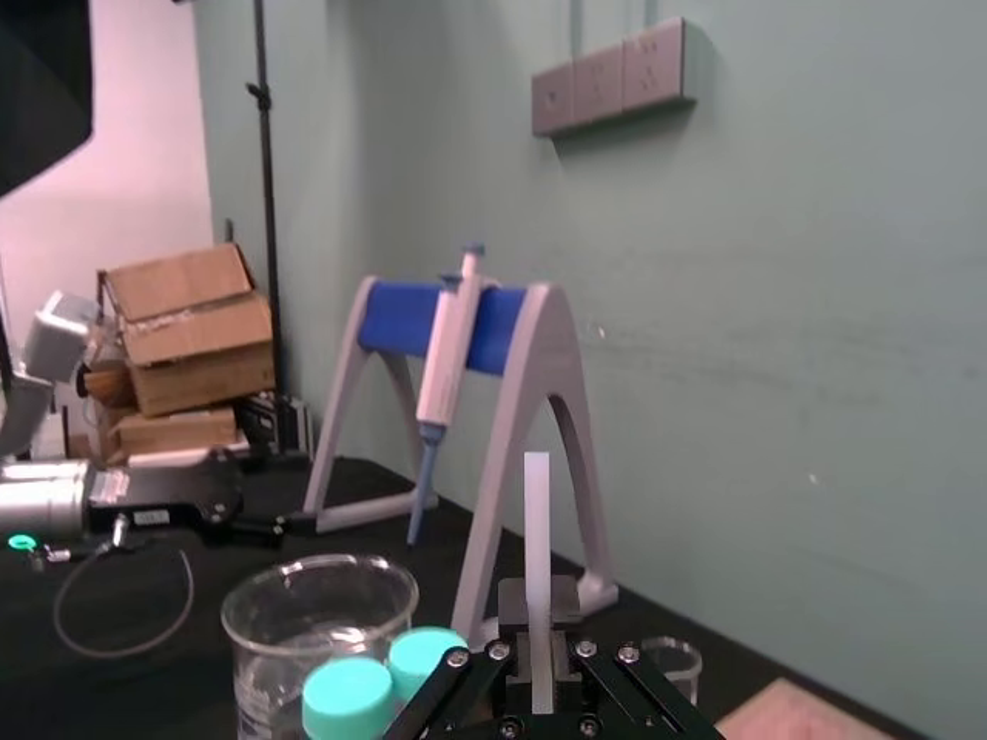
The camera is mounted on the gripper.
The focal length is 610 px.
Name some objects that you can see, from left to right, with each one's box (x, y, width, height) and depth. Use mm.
- cardboard box: [106, 244, 167, 172]; 1693 mm
- cardboard box: [113, 409, 124, 47]; 1623 mm
- glass beaker: [221, 555, 198, 185]; 332 mm
- turquoise cap bottle: [302, 657, 93, 83]; 224 mm
- pipette stand: [305, 278, 312, 365]; 426 mm
- turquoise cap bottle: [389, 627, 78, 76]; 249 mm
- pipette: [407, 244, 85, 302]; 471 mm
- wall power socket: [532, 17, 165, 120]; 718 mm
- glass beaker: [642, 637, 61, 68]; 377 mm

